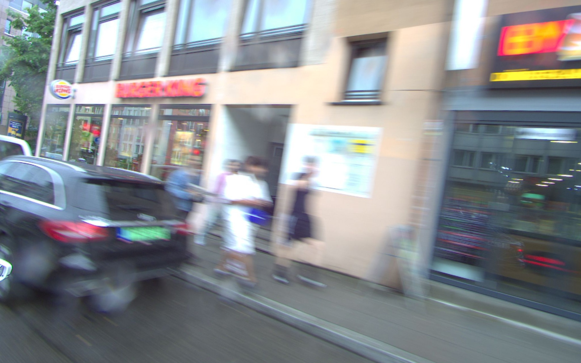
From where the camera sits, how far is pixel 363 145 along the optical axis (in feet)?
16.7

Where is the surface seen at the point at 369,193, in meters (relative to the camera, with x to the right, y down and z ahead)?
(1.30, 0.06, 5.01)

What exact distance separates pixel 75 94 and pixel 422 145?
39.4 ft

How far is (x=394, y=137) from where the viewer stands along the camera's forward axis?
4866mm

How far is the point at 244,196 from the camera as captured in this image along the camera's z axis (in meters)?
4.00

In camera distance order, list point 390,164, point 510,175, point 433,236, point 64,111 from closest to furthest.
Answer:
point 510,175
point 433,236
point 390,164
point 64,111

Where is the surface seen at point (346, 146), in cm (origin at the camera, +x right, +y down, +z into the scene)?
(96, -73, 527)

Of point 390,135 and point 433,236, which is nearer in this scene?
point 433,236

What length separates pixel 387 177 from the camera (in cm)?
488

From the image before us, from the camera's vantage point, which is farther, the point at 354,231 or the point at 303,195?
the point at 354,231

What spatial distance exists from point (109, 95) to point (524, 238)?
1144 cm

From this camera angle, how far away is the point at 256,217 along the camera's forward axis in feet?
12.7

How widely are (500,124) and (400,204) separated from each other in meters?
1.72

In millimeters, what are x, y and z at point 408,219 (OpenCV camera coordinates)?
(1834, 446, 4674)

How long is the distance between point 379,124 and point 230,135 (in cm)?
373

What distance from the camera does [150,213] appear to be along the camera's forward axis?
3.36 m

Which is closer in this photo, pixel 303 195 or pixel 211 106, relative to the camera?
pixel 303 195

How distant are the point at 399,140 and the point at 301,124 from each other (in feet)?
6.22

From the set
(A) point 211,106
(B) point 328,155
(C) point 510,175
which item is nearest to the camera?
(C) point 510,175

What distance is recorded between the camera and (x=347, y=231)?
17.0 feet

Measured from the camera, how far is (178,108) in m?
7.80

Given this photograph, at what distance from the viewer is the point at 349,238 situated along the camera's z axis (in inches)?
202

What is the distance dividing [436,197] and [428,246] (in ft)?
2.36
